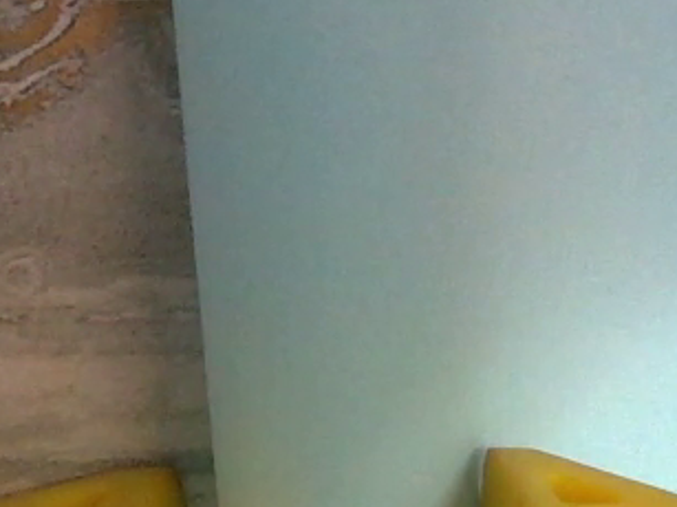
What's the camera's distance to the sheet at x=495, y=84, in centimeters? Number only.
9.1
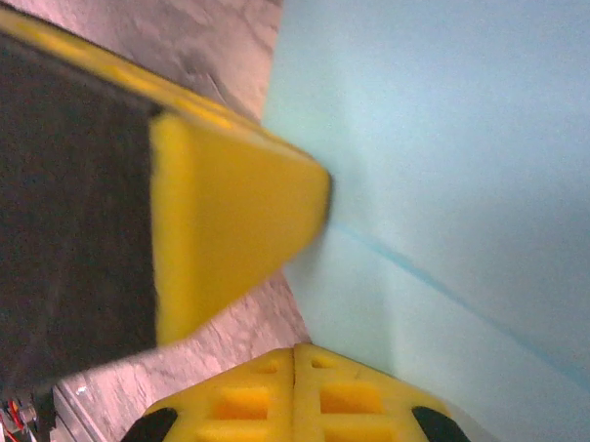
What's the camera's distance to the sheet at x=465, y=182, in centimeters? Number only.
6.2
